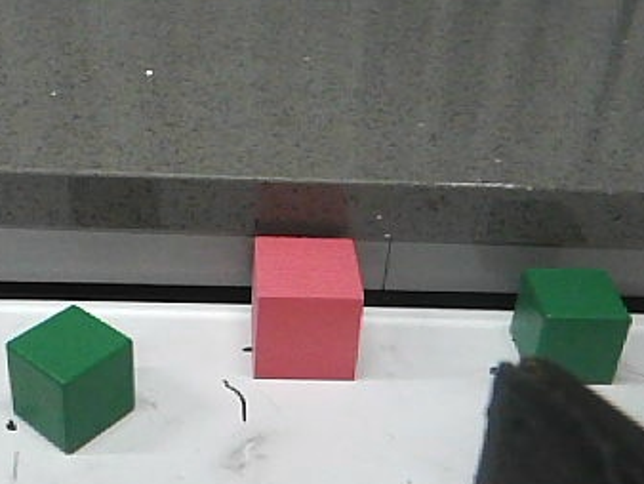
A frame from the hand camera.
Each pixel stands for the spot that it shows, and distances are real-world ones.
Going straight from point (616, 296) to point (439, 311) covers 108 mm.
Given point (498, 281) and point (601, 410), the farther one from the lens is point (498, 281).
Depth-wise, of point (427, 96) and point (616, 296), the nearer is point (616, 296).
